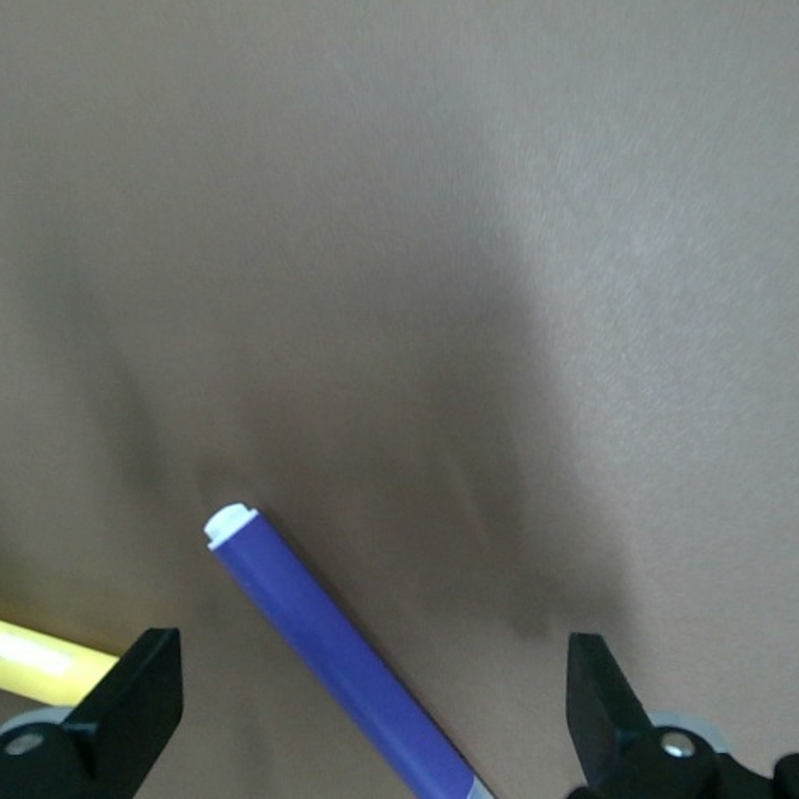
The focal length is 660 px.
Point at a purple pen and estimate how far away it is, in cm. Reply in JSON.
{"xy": [247, 544], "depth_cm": 17.0}
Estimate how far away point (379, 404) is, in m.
0.168
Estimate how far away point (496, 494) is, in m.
0.168
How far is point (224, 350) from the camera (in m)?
0.170
